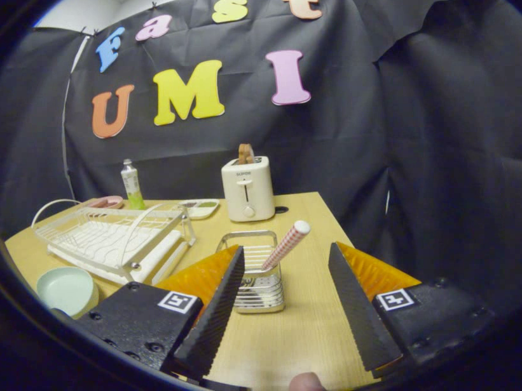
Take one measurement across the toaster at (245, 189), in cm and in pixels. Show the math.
True span ≈ 12.6 cm
Opposite edges: (223, 192), (271, 186)
Apparent span = sqrt((271 - 223)^2 + (192 - 186)^2) = 48 px
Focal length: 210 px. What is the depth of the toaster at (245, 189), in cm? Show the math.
Depth = focal length * true span / apparent span = 210 * 12.6 / 48 = 55.1 cm
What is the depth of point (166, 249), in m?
0.330
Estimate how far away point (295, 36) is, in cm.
81.3
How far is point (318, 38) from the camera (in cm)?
79.3
